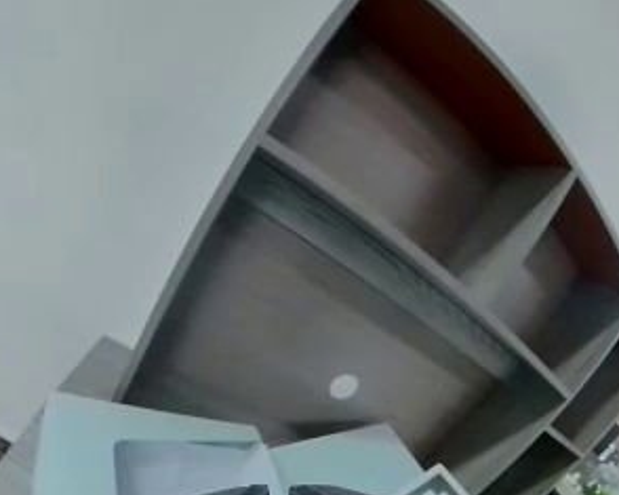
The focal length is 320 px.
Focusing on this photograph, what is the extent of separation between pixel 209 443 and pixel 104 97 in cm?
45.1

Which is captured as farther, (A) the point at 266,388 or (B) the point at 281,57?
(A) the point at 266,388

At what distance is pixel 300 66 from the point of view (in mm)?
274

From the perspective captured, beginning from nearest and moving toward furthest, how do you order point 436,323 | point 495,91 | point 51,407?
point 51,407, point 495,91, point 436,323

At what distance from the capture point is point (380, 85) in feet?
1.379

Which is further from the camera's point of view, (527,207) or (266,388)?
(266,388)

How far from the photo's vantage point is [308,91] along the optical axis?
405 millimetres

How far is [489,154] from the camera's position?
46.7 centimetres

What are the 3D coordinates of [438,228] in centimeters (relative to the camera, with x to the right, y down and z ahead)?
(19.2, -3.3, 47.4)

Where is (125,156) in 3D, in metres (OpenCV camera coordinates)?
(-0.233, -0.129, 0.382)

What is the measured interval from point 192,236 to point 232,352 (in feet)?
0.772

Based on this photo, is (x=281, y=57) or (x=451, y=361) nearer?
(x=281, y=57)

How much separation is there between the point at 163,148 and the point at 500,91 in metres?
0.400

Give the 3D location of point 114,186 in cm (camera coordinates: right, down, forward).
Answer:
(-25.3, -9.2, 38.5)

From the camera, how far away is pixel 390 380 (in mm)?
511

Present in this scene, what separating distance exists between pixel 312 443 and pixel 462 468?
1.105 feet

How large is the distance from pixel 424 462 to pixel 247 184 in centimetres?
64.6

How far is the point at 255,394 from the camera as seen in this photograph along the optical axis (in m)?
0.467

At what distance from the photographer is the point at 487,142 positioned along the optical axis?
1.476ft

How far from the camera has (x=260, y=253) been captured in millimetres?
428

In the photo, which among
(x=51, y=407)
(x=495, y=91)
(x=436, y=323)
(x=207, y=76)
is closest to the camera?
(x=51, y=407)

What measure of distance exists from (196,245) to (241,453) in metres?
0.258

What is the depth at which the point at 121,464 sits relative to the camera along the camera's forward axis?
20.5 cm
